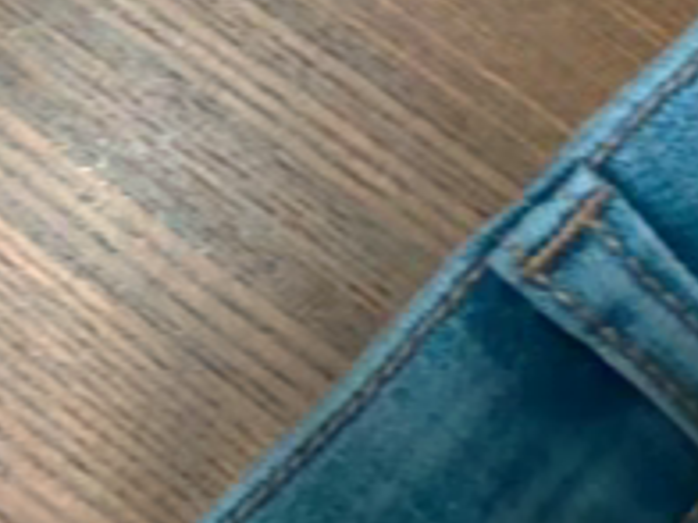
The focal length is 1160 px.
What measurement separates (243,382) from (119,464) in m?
0.017

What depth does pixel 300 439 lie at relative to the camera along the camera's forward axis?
13.6cm

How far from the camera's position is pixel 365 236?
0.139 metres

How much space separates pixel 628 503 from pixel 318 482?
36mm

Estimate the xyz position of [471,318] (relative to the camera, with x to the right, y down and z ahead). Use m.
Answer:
(0.015, 0.007, 0.136)

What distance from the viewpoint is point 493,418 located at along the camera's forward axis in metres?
0.135

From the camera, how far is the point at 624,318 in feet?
0.438

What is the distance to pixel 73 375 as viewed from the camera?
138mm

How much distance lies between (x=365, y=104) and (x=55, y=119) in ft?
0.121

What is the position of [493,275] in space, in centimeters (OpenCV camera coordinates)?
(1.7, 0.2, 13.6)

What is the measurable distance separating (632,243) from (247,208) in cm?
4.6

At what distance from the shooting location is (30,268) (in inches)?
5.45

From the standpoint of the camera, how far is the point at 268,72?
140mm

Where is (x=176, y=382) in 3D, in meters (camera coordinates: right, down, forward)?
(-0.020, 0.014, 0.138)

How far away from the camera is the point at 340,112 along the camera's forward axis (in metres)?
0.140

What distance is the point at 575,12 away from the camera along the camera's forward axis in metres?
0.141

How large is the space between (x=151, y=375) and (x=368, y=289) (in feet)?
0.090

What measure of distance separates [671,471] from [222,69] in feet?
0.234
